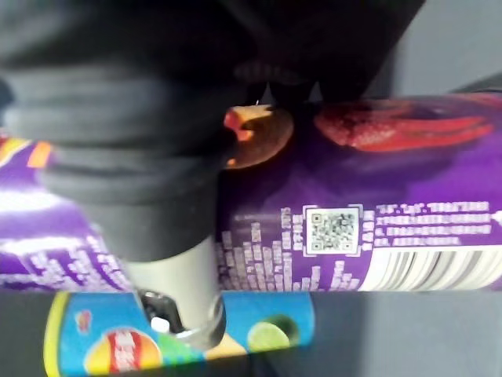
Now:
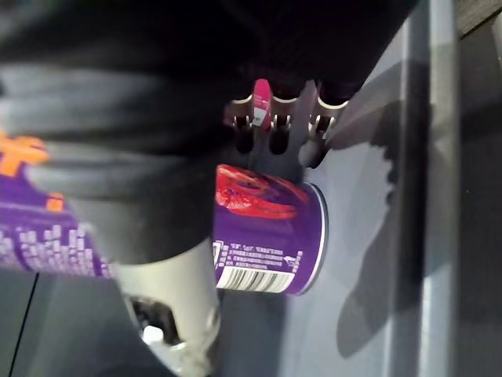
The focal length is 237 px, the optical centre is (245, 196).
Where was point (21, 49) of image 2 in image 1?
on the gripper
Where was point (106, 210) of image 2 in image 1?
on the gripper
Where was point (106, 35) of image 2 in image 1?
on the gripper
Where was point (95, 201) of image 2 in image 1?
on the gripper
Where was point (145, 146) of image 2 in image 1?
on the gripper
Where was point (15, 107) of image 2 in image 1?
on the gripper
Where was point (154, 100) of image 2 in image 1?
on the gripper
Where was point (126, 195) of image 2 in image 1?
on the gripper
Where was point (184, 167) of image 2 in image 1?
on the gripper
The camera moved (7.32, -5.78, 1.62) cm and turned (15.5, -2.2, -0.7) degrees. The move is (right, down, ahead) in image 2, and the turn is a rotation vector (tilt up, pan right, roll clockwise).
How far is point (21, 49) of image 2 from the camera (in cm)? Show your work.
Same point in image 1: it moves with the camera, so can't triangulate
Depth by eye ≈ 3.7 cm
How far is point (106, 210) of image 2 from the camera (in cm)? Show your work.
Same point in image 1: it moves with the camera, so can't triangulate
Depth by eye ≈ 5.5 cm
